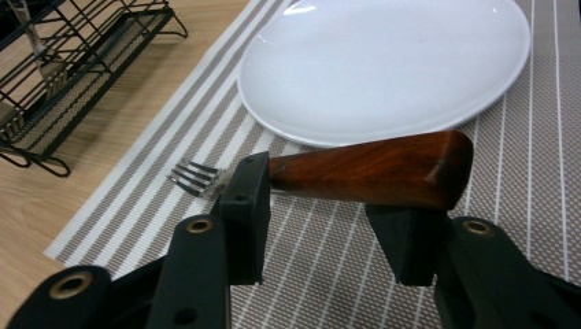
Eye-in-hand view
Question: How far is the plate at (382, 62) from me, looking through this camera? (in millimeters)
Answer: 223

Question: Is the spot at (410, 115) nearer the camera than the spot at (392, 36), or is it the reverse?
Answer: spot at (410, 115)

Question: how far away is the spot at (513, 181) from the camera in this shot
(in millimeters)
Answer: 150

Question: Find which of the spot at (335, 204) and the spot at (504, 237) lies farther from the camera.
Answer: spot at (335, 204)

